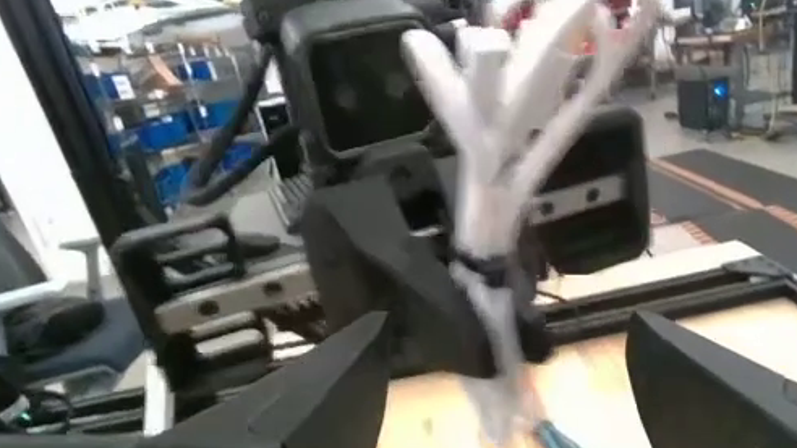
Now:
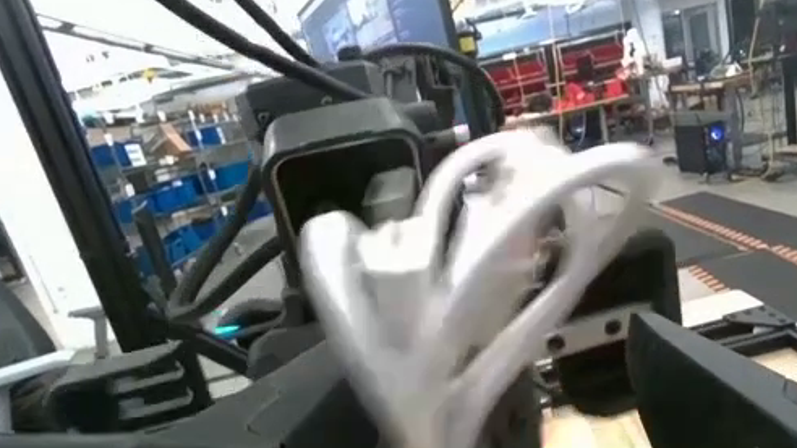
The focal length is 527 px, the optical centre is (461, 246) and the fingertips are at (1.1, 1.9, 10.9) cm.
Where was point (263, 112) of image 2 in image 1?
[263, 13]
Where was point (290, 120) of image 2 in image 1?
[308, 9]
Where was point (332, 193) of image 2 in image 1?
[355, 77]
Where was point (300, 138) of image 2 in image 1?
[324, 21]
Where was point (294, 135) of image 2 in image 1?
[317, 19]
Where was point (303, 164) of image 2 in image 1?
[327, 47]
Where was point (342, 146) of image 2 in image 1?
[365, 29]
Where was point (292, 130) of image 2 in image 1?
[313, 15]
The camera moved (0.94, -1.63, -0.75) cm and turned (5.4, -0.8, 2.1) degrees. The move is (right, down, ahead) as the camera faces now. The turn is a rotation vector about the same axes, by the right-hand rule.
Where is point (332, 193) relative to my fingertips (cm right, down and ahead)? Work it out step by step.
Same point in image 1: (355, 77)
Lens distortion: small
Without the rotation = (355, 77) rotated by (-5.4, 0.8, -2.1) degrees = (360, 134)
Parallax in y = 134 − 193 = -59 px
Pixels from centre = 134 − 246 = -112 px
Depth = (focal length × move down − pixels from centre × move ahead) ÷ parallax = (527 × (-1.63) − (-112) × (-0.75)) ÷ (-59) = (-859.01 − 84) ÷ (-59) = -943.01 ÷ (-59) = 16.0 cm
Right of the camera = (x − centre x) × depth ÷ focal length = (332 − 461) × 16.0 ÷ 527 = -3.9 cm
Down from the camera = (y − centre y) × depth ÷ focal length = (193 − 246) × 16.0 ÷ 527 = -1.6 cm
Offset = (right, down, depth) − fingertips = (-3.9, -1.6, 16.0) − (1.1, 1.9, 10.9) = (-5.0, -3.5, 5.1) cm
Would closing now pinch that exact spot? no
